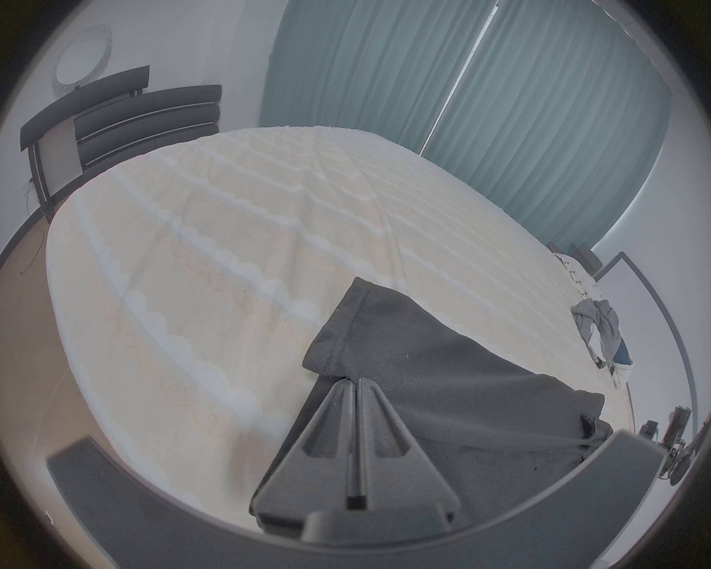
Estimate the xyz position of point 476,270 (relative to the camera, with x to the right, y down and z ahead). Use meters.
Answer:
(0.201, -0.024, 0.286)

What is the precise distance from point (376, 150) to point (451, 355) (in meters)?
0.714

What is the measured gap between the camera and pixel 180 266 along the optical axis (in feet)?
0.408

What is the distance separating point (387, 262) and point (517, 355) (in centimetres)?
21.3

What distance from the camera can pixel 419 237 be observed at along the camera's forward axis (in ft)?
0.920

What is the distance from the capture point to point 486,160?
111.1 cm

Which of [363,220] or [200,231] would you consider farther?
[363,220]

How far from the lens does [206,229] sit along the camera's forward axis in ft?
0.513

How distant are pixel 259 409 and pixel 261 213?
193mm

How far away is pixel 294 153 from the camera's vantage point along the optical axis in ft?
1.156

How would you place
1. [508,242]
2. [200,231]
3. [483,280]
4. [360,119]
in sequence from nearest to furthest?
[200,231], [483,280], [508,242], [360,119]

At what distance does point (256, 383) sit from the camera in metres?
0.100

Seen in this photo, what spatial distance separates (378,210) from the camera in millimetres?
274

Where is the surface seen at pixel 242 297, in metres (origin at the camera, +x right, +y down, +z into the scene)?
(-0.084, 0.009, 0.131)

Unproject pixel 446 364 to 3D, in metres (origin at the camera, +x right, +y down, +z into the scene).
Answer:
(0.076, 0.066, 0.144)

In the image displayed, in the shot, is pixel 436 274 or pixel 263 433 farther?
pixel 436 274

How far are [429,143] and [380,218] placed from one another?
1.488 meters

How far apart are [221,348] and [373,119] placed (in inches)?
72.49

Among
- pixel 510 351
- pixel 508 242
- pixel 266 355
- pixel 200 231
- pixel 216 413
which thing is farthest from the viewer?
pixel 508 242

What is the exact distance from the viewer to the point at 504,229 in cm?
58.7

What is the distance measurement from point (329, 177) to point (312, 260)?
214 mm

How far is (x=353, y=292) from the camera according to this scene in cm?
16.1

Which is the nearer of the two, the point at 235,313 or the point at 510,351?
the point at 235,313
